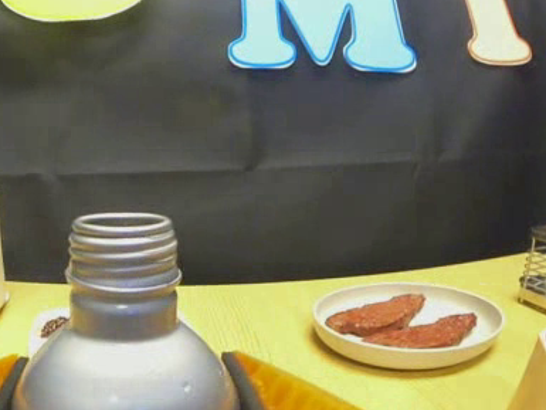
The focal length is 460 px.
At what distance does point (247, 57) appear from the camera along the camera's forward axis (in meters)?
0.650

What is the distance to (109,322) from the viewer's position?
10.4 centimetres

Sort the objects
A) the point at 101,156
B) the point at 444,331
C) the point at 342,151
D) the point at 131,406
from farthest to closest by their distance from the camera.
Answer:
the point at 342,151 → the point at 101,156 → the point at 444,331 → the point at 131,406

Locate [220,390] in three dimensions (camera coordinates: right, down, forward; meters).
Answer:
(-0.011, 0.056, 0.113)

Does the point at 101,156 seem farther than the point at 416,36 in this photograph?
No

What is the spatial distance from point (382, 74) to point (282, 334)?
49.0 centimetres

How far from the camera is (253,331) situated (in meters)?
0.452

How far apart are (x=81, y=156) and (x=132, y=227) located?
1.808 feet

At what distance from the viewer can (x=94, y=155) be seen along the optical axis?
60.6cm

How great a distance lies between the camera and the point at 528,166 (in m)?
0.822

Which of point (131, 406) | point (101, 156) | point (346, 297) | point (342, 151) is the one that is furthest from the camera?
point (342, 151)

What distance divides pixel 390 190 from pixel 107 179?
436 millimetres

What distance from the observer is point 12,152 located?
1.889 feet

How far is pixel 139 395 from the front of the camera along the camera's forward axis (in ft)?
0.319

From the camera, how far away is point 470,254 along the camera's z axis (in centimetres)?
79.6

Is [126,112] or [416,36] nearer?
[126,112]

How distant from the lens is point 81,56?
587 mm

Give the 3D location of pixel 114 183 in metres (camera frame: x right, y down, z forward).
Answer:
(-0.219, -0.033, 0.617)

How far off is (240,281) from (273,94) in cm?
31.6

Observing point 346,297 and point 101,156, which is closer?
point 346,297

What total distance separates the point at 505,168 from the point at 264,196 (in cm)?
48.1

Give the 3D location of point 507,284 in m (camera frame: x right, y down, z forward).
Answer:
(0.330, 0.124, 0.574)

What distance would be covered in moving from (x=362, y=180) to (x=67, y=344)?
2.117 feet
